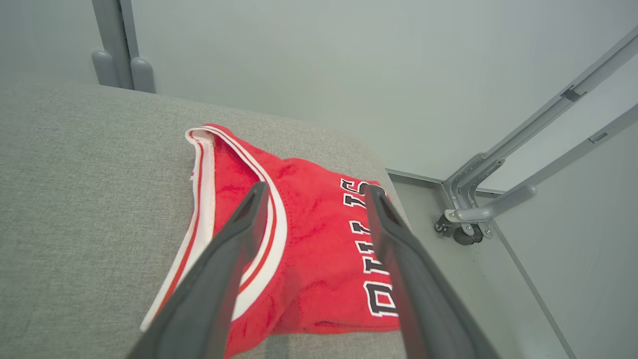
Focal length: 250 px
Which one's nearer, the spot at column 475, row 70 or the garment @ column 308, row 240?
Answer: garment @ column 308, row 240
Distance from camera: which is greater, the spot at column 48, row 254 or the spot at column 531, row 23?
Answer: spot at column 531, row 23
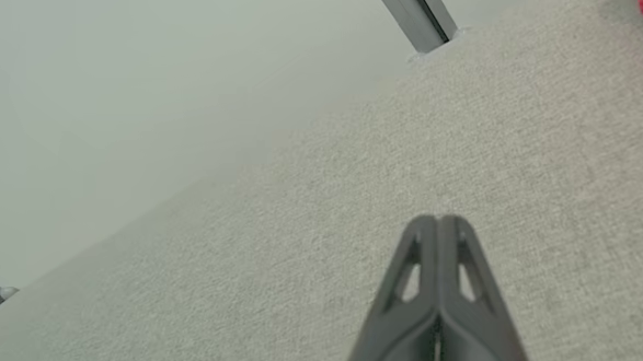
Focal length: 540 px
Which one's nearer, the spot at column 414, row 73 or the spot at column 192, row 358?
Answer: spot at column 192, row 358
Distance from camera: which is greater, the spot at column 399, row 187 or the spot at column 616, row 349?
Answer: spot at column 399, row 187
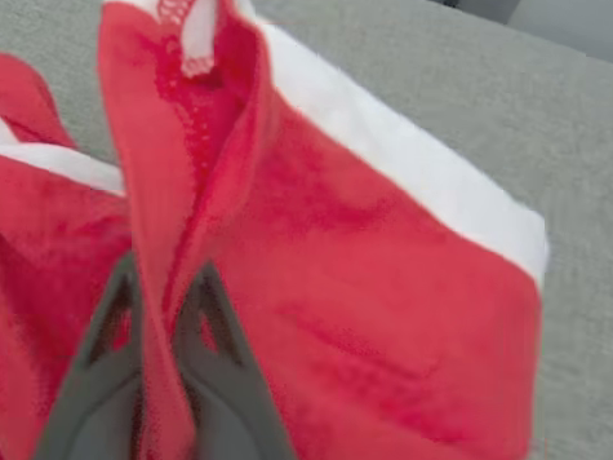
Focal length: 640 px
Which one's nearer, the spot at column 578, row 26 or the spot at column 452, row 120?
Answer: spot at column 452, row 120
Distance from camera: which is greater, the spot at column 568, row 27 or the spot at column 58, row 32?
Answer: spot at column 568, row 27
